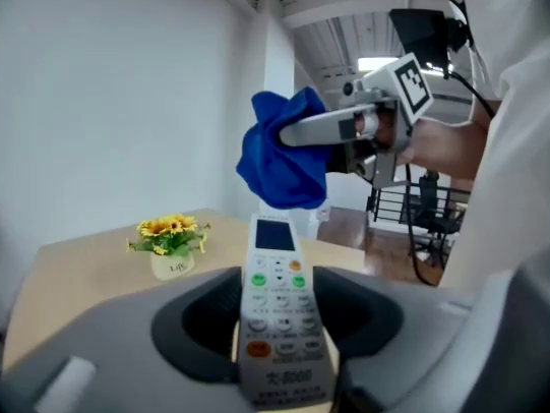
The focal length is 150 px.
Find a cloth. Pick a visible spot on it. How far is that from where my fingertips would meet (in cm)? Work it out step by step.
Where the fingertips would meet: pixel (276, 264), depth: about 11.0 cm
Cloth: pixel (283, 160), depth: about 14.7 cm
Forward = object depth - fingertip depth = 14.7 - 11.0 = 3.7 cm
Right of the fingertips: about 0.8 cm
Down from the fingertips: about -8.7 cm
Straight-line distance = sqrt(forward^2 + right^2 + down^2) = sqrt(3.7^2 + 0.8^2 + (-8.7)^2) = 9.5 cm
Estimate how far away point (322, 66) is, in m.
1.975
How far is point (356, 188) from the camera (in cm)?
350.8
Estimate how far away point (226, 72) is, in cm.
94.1
